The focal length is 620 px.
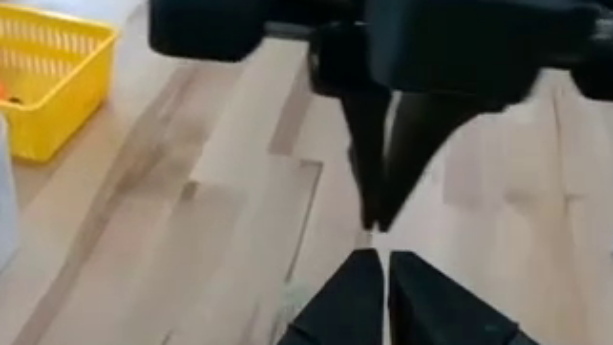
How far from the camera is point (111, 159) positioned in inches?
17.28

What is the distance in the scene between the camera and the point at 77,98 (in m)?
0.435

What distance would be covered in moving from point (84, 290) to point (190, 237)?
0.069m

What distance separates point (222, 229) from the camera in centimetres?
39.7

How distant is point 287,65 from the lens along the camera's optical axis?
1.790 ft

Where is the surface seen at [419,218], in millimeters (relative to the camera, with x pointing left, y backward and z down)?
(-76, -416, 31)

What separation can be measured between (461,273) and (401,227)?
0.049 m

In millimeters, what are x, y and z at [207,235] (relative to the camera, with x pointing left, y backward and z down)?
(62, -392, 40)

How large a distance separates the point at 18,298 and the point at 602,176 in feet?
1.339

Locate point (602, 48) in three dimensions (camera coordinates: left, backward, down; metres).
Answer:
(-0.105, -0.214, -0.044)

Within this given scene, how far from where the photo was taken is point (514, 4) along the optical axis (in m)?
0.153

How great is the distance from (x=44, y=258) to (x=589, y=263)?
0.339 m

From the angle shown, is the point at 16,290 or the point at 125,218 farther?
the point at 125,218

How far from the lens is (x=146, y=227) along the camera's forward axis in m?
0.393

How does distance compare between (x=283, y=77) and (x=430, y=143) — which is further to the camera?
(x=283, y=77)

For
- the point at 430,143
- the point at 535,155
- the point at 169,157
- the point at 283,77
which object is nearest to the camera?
the point at 430,143

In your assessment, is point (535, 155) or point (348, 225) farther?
point (535, 155)

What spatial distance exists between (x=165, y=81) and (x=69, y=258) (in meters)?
0.195

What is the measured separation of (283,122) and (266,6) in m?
0.272

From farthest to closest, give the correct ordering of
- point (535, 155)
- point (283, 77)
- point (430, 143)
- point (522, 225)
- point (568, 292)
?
point (283, 77), point (535, 155), point (522, 225), point (568, 292), point (430, 143)

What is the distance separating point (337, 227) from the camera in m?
0.404

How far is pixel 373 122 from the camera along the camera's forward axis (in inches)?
9.18

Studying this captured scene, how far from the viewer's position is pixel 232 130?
0.473m
